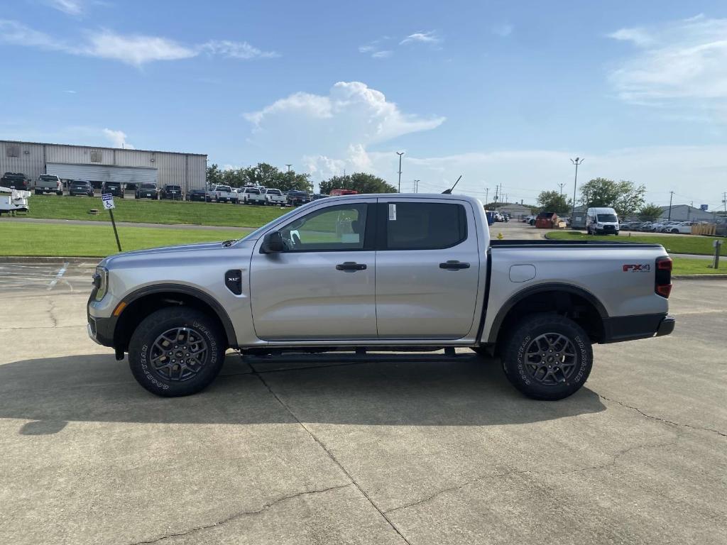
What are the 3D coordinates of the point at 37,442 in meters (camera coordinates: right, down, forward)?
(-2.36, 1.23, 3.95)

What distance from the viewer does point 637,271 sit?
5168mm

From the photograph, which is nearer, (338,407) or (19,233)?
(338,407)

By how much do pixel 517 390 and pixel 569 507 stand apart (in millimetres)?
2078

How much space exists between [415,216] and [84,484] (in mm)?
3408

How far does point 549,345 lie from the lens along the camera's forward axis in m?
5.05

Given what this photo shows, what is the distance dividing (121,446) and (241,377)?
1.82m

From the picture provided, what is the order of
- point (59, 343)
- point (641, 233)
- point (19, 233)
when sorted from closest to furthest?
point (59, 343) → point (19, 233) → point (641, 233)

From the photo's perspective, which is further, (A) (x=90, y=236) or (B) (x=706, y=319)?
(A) (x=90, y=236)

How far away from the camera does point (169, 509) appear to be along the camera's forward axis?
312 centimetres

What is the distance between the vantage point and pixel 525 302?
17.5ft

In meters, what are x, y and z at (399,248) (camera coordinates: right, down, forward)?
(0.33, -0.22, 5.09)

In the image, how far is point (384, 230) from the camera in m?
5.12

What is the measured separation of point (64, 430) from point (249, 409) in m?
1.42

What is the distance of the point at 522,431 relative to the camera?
438 centimetres

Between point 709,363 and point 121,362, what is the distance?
701 cm

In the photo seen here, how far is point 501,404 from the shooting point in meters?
5.00

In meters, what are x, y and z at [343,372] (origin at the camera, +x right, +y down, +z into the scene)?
(-0.22, 1.09, 5.97)

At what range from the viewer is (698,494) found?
3.40 metres

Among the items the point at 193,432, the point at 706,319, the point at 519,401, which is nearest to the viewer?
the point at 193,432

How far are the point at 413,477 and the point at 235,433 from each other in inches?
58.0

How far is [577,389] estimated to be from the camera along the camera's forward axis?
5.11 meters

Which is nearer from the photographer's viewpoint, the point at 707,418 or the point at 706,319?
the point at 707,418
